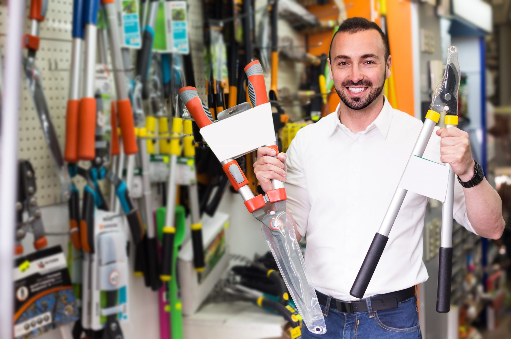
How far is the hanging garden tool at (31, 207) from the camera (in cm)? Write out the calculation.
Edge pixels: (21, 160), (21, 253)
Physical size parallel to the image plane ≈ 26.2 cm
Size in the image = 253 - 160 = 93 px
Focal length ≈ 460 px
Distance = focal length * physical size / size in the image = 460 * 26.2 / 93 = 129.6 cm
